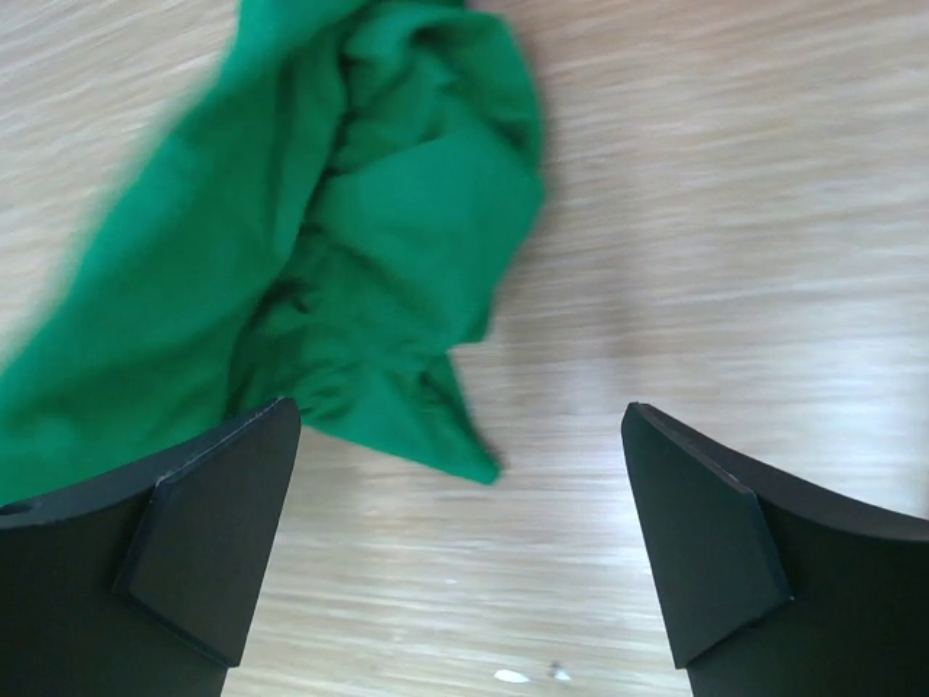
What is the current distance between the fingertips and the green cloth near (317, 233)?
=> 19.3 centimeters
